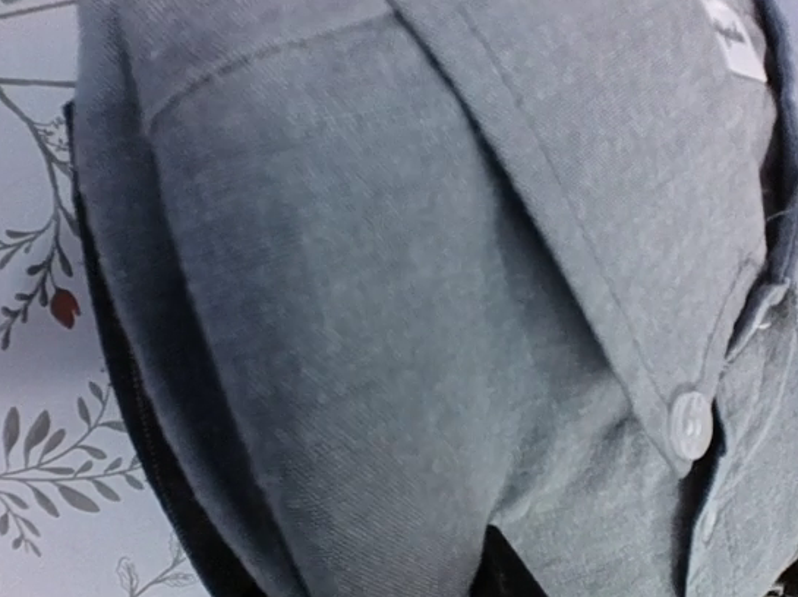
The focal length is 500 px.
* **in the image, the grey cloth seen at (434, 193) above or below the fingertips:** above
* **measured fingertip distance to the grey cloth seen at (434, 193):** 7.3 centimeters
